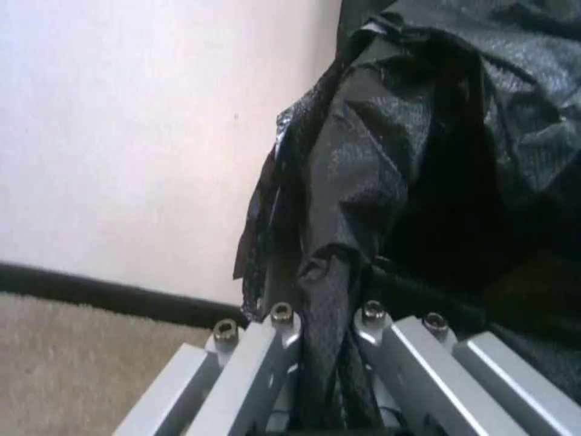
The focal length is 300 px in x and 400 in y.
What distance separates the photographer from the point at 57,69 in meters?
0.363

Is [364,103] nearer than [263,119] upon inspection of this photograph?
Yes

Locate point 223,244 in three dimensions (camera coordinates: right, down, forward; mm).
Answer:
(-115, 26, 494)

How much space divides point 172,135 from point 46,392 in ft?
1.080

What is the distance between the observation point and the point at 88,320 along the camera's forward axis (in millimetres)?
497

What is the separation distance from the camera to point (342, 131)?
0.118 m

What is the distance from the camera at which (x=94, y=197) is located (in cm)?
44.4

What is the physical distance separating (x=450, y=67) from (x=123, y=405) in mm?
517

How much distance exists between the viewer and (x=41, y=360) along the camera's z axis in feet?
1.440

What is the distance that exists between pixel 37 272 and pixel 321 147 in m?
0.572

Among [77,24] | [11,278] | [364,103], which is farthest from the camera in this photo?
[11,278]

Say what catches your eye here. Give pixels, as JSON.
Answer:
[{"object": "trash bag", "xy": [369, 157]}]

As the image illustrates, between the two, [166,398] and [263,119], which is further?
[263,119]

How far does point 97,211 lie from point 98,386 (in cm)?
20.1

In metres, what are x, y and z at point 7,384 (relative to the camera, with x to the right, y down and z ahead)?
(-0.398, 0.167, 0.407)

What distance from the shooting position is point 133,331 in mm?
510

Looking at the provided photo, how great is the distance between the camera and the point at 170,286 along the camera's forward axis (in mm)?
524

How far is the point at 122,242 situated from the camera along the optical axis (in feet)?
1.572
